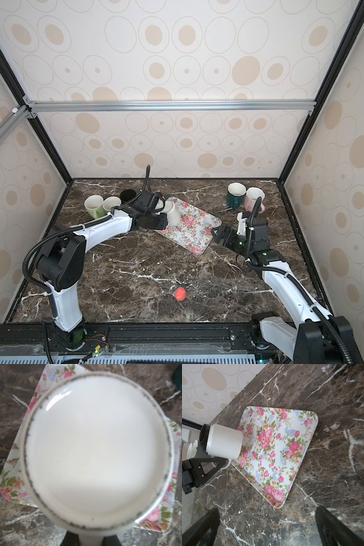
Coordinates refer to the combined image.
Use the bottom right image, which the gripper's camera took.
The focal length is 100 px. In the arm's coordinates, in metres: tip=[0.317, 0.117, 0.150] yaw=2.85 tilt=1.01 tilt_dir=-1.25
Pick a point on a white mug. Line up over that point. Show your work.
White mug: at (224, 440)
Spot straight below the gripper: (316, 499)
Gap right in the image: about -0.171 m
Gap up in the image: about 0.126 m
Image right, in the arm's axes = (cos(yaw), sin(yaw)) = (cos(2.85), sin(2.85)) = (-0.958, 0.287)
Image up, in the arm's axes = (-sin(yaw), cos(yaw)) = (-0.287, -0.958)
Move = gap right * image right + gap up * image up = -0.171 * (-0.958, 0.287) + 0.126 * (-0.287, -0.958) = (0.128, -0.170) m
Goal = tip + move = (0.317, 0.117) + (0.128, -0.170) = (0.445, -0.053) m
Length of the move = sqrt(0.128^2 + (-0.170)^2) = 0.213 m
Already lined up (within 0.02 m)? 0.213 >= 0.02, so no
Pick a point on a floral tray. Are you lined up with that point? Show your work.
Floral tray: at (280, 452)
Spot straight below the gripper: (316, 499)
Gap right in the image: about -0.072 m
Gap up in the image: about 0.102 m
Image right, in the arm's axes = (cos(yaw), sin(yaw)) = (cos(2.85), sin(2.85)) = (-0.958, 0.287)
Image up, in the arm's axes = (-sin(yaw), cos(yaw)) = (-0.287, -0.958)
Move = gap right * image right + gap up * image up = -0.072 * (-0.958, 0.287) + 0.102 * (-0.287, -0.958) = (0.040, -0.118) m
Goal = tip + move = (0.317, 0.117) + (0.040, -0.118) = (0.357, -0.001) m
Length of the move = sqrt(0.040^2 + (-0.118)^2) = 0.125 m
Lined up (within 0.02 m)? 0.125 >= 0.02, so no
